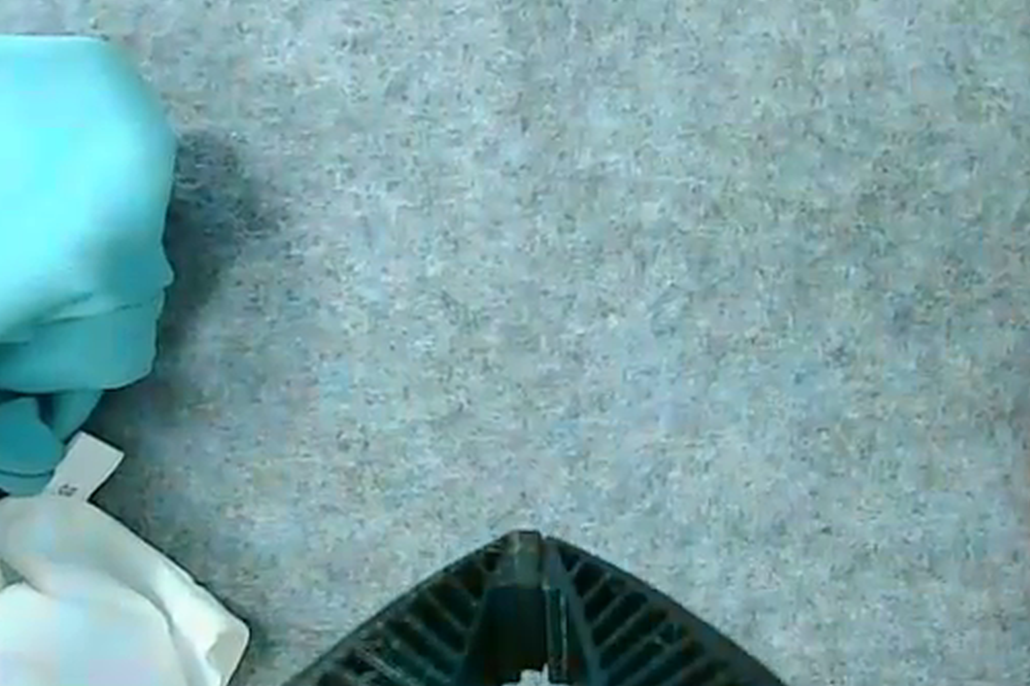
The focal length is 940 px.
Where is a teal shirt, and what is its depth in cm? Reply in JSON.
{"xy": [50, 207], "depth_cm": 18.9}
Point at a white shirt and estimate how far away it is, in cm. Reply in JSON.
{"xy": [60, 680], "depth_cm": 20.0}
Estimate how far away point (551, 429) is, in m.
0.234
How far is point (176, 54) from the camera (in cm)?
23.7
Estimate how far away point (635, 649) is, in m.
0.101
